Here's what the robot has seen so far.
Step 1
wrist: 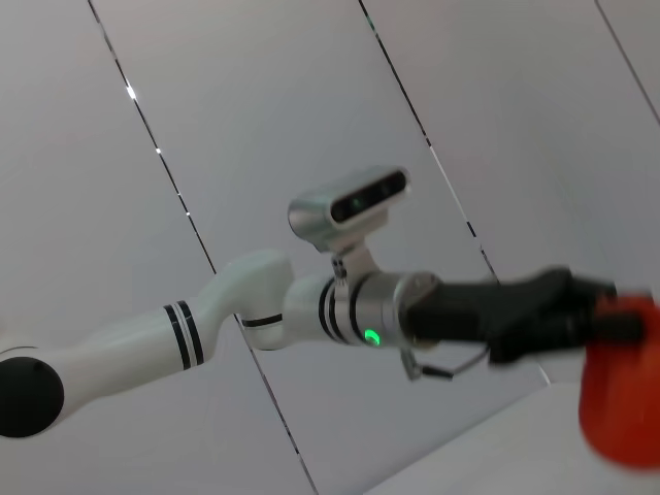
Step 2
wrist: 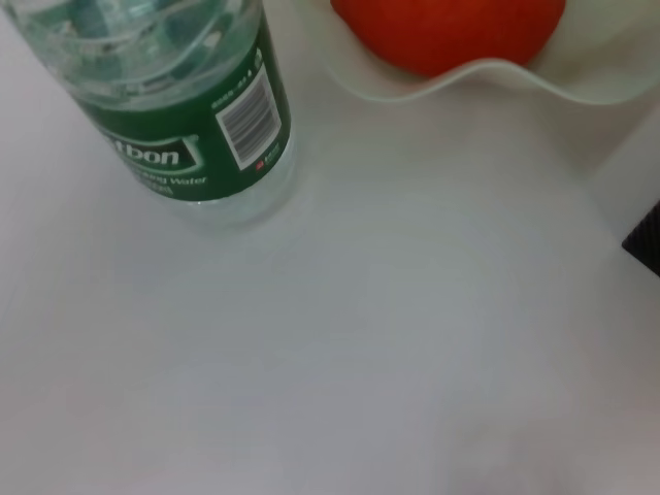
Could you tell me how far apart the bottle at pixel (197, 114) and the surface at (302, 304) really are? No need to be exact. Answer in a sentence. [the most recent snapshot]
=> It comes to 3 inches.
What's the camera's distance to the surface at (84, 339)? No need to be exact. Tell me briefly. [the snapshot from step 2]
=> About 9 inches from the camera.
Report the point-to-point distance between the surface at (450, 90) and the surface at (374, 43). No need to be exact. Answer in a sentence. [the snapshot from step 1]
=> I get 7 inches.
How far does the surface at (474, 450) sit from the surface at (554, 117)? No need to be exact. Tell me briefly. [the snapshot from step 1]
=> Roughly 18 inches in a straight line.
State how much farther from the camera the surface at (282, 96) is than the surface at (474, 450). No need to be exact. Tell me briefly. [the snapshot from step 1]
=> Estimated 6 inches.
